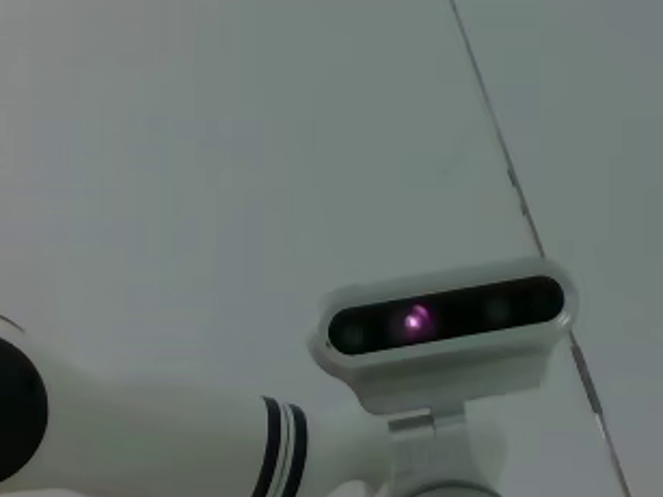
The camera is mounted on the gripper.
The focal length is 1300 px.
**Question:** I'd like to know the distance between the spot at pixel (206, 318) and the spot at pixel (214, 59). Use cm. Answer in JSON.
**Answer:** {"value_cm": 16.3}

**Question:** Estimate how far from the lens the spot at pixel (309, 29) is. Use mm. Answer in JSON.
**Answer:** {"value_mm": 813}

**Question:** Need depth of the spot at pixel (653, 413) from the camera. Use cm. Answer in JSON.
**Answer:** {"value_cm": 82.1}

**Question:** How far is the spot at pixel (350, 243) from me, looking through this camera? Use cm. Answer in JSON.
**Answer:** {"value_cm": 82.5}

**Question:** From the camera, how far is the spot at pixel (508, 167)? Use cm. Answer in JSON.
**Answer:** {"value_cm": 81.4}

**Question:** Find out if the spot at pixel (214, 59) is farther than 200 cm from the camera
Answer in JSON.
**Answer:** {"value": false}

